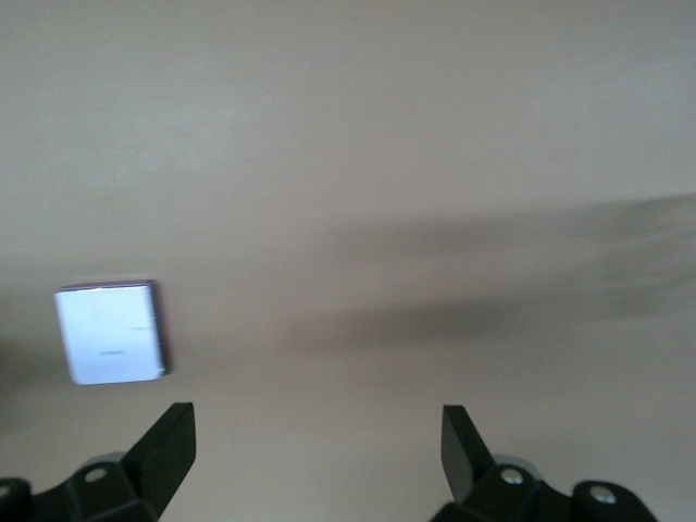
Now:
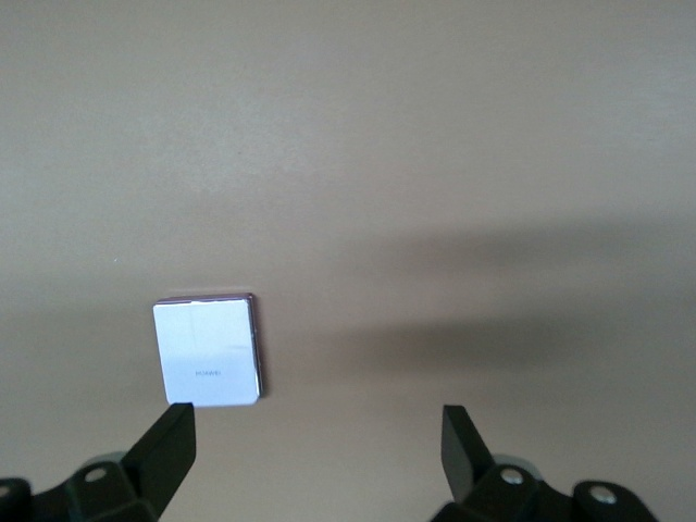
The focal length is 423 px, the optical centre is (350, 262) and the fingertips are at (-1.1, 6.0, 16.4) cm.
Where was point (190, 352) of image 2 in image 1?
[94, 334]
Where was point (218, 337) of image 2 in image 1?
[121, 320]
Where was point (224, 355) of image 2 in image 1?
[126, 336]
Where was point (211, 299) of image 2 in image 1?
[113, 286]
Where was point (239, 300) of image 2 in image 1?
[141, 286]
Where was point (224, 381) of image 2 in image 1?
[127, 359]
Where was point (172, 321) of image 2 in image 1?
[75, 306]
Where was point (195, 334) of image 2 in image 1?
[97, 317]
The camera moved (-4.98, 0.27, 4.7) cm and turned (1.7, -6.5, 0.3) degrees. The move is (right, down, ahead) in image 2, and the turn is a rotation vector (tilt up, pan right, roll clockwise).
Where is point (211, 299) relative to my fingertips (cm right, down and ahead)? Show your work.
In image 1: (113, 286)
Lens distortion: small
With the camera's turn undone = (113, 286) rotated by (-1.7, 6.5, -0.3) degrees = (172, 298)
Parallax in x = 172 - 211 = -39 px
Pixels from centre = 172 - 350 = -178 px
Depth = (focal length × move right - pixels from centre × move ahead) / parallax = (423 × (-4.98) - (-178) × 4.7) / (-39) = (-2106.54 - (-836.6)) / (-39) = -1269.94 / (-39) = 32.6 cm
Right of the camera = (x - centre x) × depth / focal length = (211 - 350) × 32.6 / 423 = -10.7 cm
Down from the camera = (y - centre y) × depth / focal length = (299 - 262) × 32.6 / 423 = 2.9 cm
From the fingertips = (right, down, depth) - fingertips = (-10.7, 2.9, 32.6) - (-1.1, 6.0, 16.4) = (-9.6, -3.1, 16.2) cm
Is that point where the fingertips would close? no
